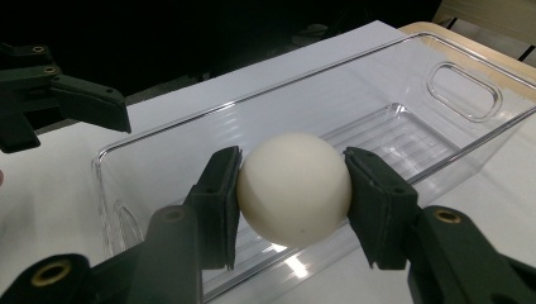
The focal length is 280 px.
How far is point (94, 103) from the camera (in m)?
0.144
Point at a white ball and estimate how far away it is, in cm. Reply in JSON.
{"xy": [304, 222], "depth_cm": 8.1}
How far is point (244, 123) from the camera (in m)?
0.191
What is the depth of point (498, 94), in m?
0.191
